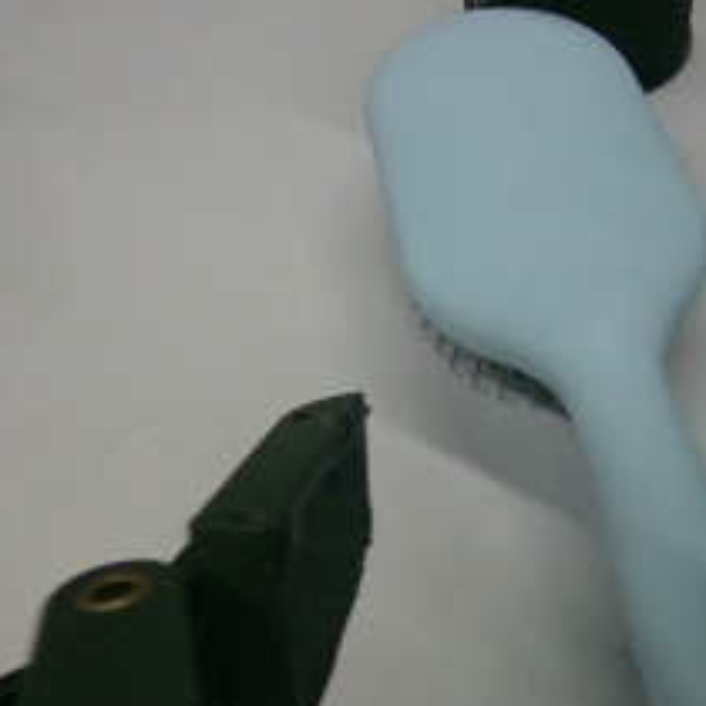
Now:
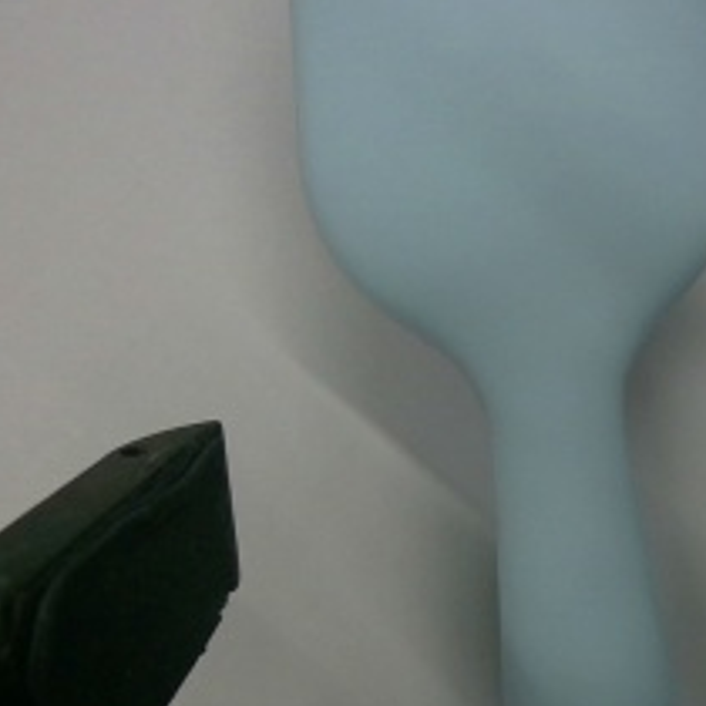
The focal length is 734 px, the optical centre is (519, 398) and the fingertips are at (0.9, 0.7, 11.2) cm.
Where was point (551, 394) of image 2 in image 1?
[607, 371]
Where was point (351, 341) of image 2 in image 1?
[425, 400]
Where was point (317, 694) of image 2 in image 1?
[452, 678]
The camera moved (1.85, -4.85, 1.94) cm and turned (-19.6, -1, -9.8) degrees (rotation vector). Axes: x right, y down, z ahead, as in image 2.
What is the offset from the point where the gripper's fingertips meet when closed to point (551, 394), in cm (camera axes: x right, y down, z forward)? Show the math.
Same point in image 1: (607, 371)
Lens distortion: small
Without the rotation = (607, 371) rotated by (19.6, 1, 9.8) degrees = (653, 125)
Parallax in y = 125 − 394 = -269 px
Pixels from centre = 125 − 398 = -273 px
Depth = (focal length × move down − pixels from centre × move ahead) ÷ parallax = (734 × (-4.85) − (-273) × 1.94) ÷ (-269) = (-3559.9 − (-529.62)) ÷ (-269) = -3030.28 ÷ (-269) = 11.3 cm
Right of the camera = (x − centre x) × depth ÷ focal length = (551 − 519) × 11.3 ÷ 734 = 0.5 cm
Down from the camera = (y − centre y) × depth ÷ focal length = (394 − 398) × 11.3 ÷ 734 = -0.1 cm
Offset = (right, down, depth) − fingertips = (0.5, -0.1, 11.3) − (0.9, 0.7, 11.2) = (-0.4, -0.8, 0.1) cm
Between the fingers? yes
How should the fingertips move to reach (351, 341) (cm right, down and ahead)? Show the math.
Same point in image 1: (425, 400)
Lens distortion: small
Without the rotation = (425, 400) rotated by (19.6, 1, 9.8) degrees = (456, 124)
Parallax in y = 124 − 341 = -217 px
Pixels from centre = 124 − 398 = -274 px
Depth = (focal length × move down − pixels from centre × move ahead) ÷ parallax = (734 × (-4.85) − (-274) × 1.94) ÷ (-217) = (-3559.9 − (-531.56)) ÷ (-217) = -3028.34 ÷ (-217) = 14.0 cm
Right of the camera = (x − centre x) × depth ÷ focal length = (351 − 519) × 14.0 ÷ 734 = -3.2 cm
Down from the camera = (y − centre y) × depth ÷ focal length = (341 − 398) × 14.0 ÷ 734 = -1.1 cm
Offset = (right, down, depth) − fingertips = (-3.2, -1.1, 14.0) − (0.9, 0.7, 11.2) = (-4.1, -1.8, 2.8) cm
Between the fingers? no
